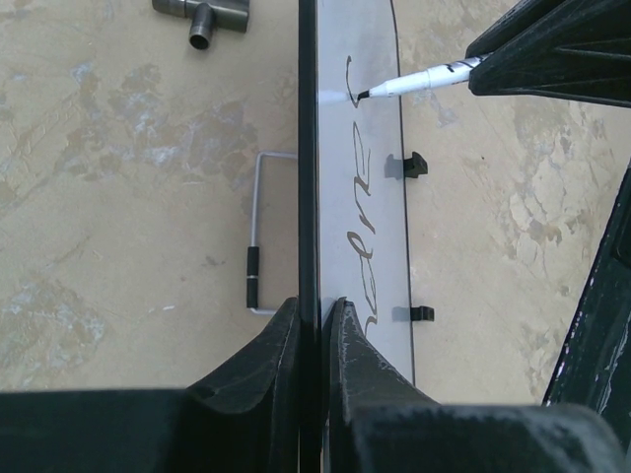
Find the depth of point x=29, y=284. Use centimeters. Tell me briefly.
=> 34.9 cm, roughly.
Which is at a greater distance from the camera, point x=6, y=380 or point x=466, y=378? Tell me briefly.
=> Looks like point x=466, y=378.
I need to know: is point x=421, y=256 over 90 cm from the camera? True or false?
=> false
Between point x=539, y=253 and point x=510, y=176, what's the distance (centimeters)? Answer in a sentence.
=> The distance is about 9.5 cm.
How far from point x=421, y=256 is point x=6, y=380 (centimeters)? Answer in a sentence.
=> I get 37.0 cm.
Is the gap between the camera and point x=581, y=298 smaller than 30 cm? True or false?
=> false
